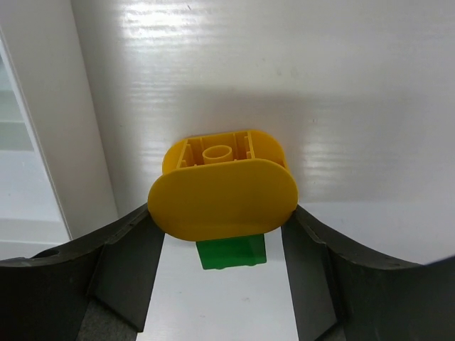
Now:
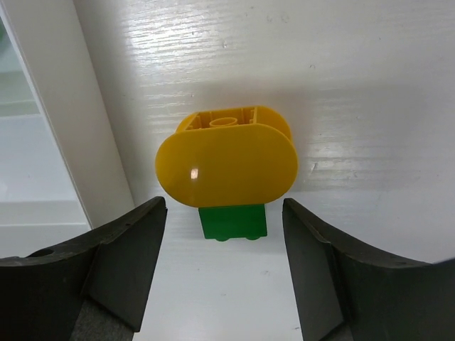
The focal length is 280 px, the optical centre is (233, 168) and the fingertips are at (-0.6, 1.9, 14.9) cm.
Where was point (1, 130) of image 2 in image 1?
out of view
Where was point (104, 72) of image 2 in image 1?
[99, 97]
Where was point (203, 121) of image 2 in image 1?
[194, 150]
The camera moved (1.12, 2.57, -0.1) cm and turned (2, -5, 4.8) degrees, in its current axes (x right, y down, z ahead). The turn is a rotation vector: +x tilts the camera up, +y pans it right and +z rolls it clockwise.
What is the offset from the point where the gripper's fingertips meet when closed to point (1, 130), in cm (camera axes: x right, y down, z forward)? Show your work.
In image 1: out of view, so can't triangulate
Estimated depth ≈ 15.3 cm
Right of the camera ≈ -12.9 cm
Down from the camera ≈ -2.1 cm
Offset = (right, down, depth) − fingertips = (-12.9, -2.1, 15.3) − (-0.6, 1.9, 14.9) = (-12.3, -4.0, 0.4) cm
Between the fingers? no
